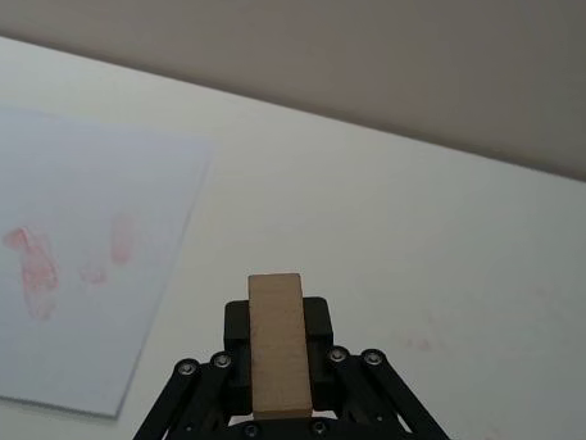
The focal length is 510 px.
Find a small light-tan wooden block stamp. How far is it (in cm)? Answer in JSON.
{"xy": [280, 367], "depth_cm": 14.4}
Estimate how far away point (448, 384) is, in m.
0.253
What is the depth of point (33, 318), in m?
0.257
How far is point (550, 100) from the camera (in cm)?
35.6
